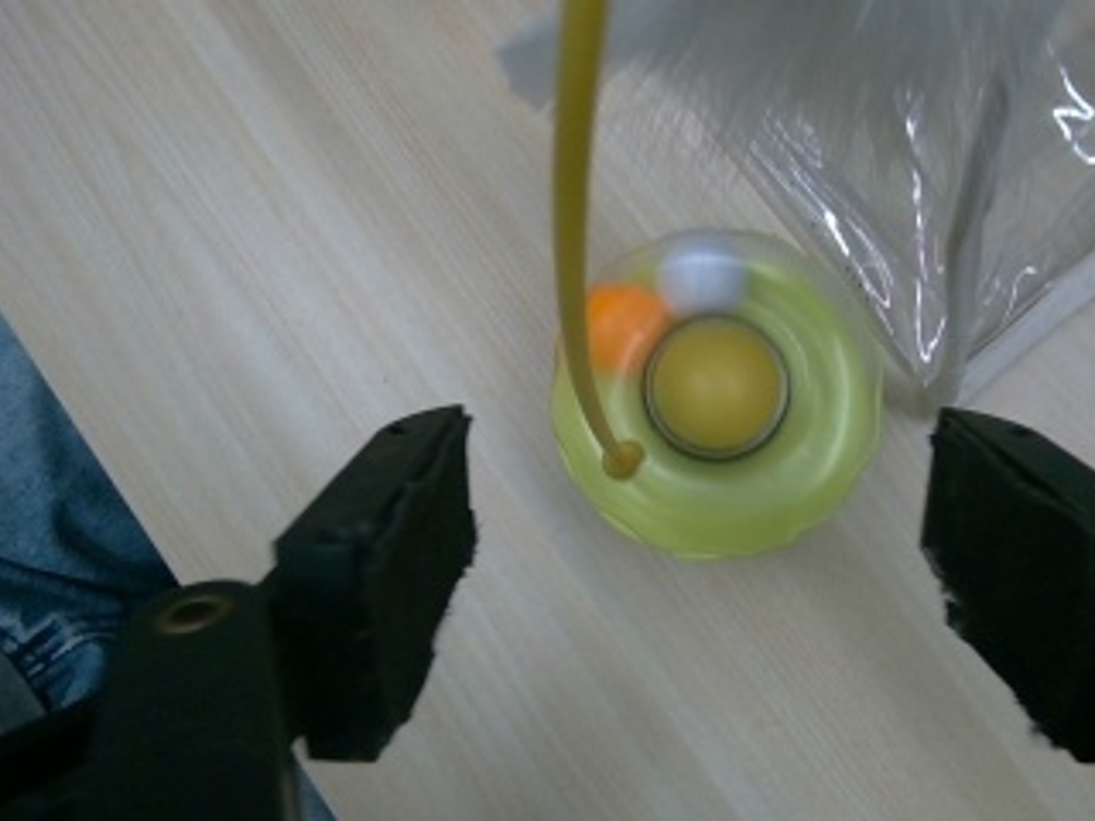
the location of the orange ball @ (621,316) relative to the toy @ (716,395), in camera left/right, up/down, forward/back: 23 mm left, 20 mm up and 9 mm forward
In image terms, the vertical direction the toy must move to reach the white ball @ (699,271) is up.
